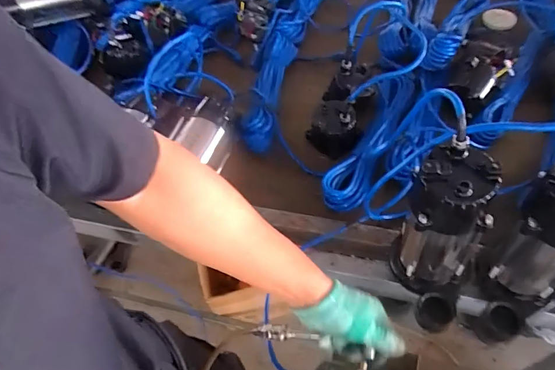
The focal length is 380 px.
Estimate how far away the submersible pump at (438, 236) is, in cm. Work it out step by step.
Endpoints: (483, 150), (420, 325)
Physical size ≈ 24.6 cm
Size in pixels = √((483 − 420)² + (325 − 150)²) = 186 px
Distance from the camera = focal length × physical size ÷ size in pixels = 380 × 24.6 ÷ 186 = 50.3 cm
